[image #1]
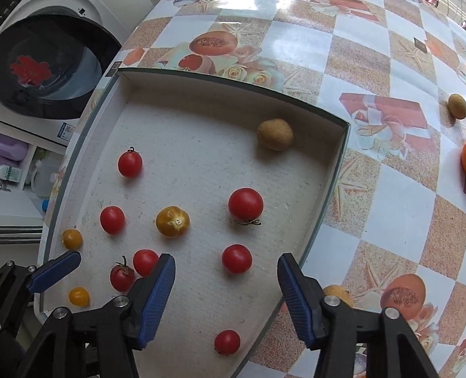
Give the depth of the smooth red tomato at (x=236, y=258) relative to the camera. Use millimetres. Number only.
137

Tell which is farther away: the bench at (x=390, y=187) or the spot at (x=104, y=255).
spot at (x=104, y=255)

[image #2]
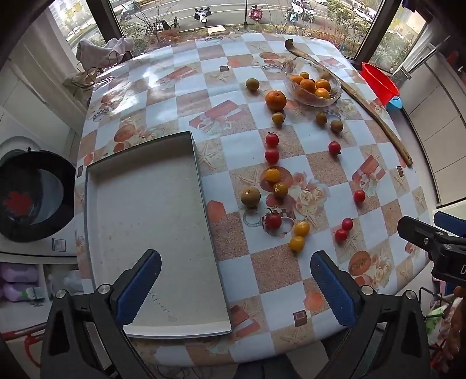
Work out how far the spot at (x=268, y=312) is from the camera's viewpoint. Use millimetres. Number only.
221

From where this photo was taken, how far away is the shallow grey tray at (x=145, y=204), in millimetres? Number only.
255

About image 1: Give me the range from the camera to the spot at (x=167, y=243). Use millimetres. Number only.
162

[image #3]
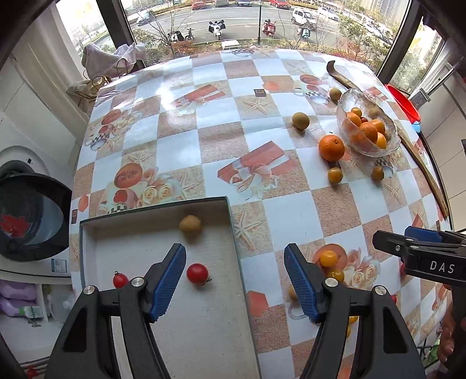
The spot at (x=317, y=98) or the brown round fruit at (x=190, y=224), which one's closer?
brown round fruit at (x=190, y=224)

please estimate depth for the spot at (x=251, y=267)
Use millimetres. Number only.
192

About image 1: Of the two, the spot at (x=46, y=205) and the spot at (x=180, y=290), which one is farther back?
spot at (x=46, y=205)

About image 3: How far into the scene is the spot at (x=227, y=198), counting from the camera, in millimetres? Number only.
180

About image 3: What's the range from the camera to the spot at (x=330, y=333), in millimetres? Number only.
44

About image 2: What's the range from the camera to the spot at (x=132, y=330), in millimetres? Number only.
191

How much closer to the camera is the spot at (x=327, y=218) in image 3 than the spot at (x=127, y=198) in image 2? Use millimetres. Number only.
52

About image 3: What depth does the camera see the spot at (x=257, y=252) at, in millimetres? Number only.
197

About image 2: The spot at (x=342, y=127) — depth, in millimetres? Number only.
275

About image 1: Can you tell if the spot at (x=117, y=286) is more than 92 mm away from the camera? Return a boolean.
true

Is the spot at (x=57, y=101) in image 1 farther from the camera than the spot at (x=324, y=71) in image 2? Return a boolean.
true

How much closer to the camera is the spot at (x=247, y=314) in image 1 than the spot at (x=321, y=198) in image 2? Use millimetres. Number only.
118

